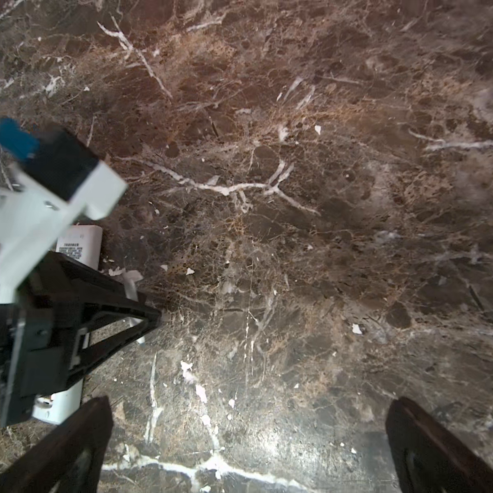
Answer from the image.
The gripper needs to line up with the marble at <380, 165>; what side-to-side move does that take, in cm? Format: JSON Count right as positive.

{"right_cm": 10.8}

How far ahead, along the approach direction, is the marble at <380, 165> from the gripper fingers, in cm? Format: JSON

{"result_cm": 16.3}

